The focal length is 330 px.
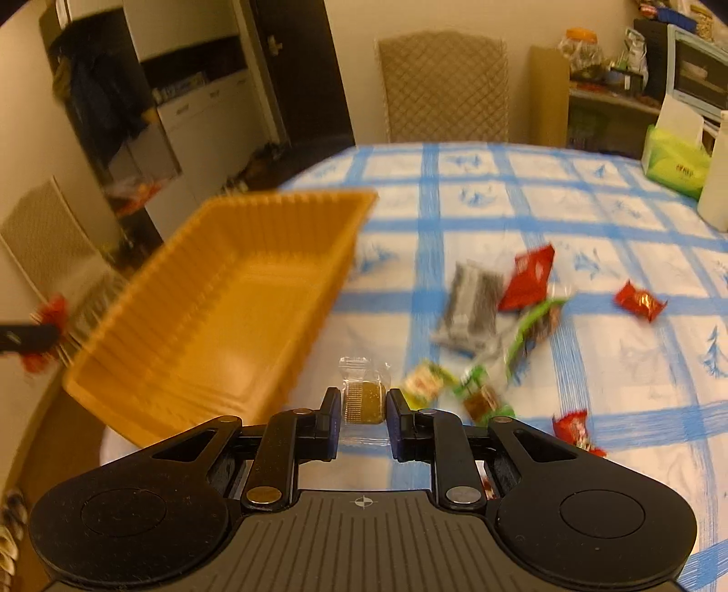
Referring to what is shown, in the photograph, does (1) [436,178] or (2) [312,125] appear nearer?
(1) [436,178]

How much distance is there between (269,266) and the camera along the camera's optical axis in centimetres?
36.1

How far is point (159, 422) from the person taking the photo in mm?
242

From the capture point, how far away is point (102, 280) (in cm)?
118.5

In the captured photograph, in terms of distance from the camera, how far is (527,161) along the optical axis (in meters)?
0.446

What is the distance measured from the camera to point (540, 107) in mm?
906

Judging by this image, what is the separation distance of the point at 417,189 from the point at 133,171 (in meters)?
2.227

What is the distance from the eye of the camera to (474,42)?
0.778m

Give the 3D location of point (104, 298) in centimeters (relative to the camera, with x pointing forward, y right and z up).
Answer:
(121.5, -117.5, 7.3)

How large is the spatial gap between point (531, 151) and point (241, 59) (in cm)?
293.4

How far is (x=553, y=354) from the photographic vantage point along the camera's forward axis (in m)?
0.229

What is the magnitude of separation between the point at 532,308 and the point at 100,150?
7.414 ft

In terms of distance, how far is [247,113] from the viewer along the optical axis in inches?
94.44

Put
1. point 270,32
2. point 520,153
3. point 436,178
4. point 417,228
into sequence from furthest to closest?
point 270,32 > point 520,153 > point 436,178 > point 417,228

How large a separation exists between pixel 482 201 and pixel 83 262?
1885mm

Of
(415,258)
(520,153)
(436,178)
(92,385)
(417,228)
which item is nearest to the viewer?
(92,385)

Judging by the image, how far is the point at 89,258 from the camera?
4.418 ft

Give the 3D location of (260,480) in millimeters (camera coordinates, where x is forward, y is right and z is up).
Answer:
(61, -21, -33)

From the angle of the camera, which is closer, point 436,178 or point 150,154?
point 436,178

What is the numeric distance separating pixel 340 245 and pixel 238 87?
9.342ft

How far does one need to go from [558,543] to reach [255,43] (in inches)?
131.87

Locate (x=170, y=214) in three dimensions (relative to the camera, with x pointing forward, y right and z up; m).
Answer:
(1.838, -1.219, 0.636)

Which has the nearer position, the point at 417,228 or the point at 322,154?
the point at 417,228
